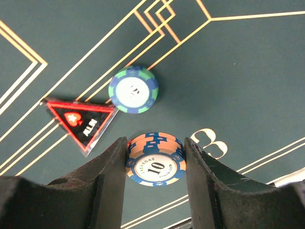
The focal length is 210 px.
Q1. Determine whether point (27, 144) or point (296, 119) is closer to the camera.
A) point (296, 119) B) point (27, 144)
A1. A

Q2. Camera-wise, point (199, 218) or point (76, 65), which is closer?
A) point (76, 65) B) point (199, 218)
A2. B

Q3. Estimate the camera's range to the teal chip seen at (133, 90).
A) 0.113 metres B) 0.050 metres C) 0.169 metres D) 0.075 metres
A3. C

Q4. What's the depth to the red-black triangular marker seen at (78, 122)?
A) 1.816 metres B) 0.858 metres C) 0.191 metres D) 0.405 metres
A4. C

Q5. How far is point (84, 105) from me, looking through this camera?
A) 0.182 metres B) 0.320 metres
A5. A

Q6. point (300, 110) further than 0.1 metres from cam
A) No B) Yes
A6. B

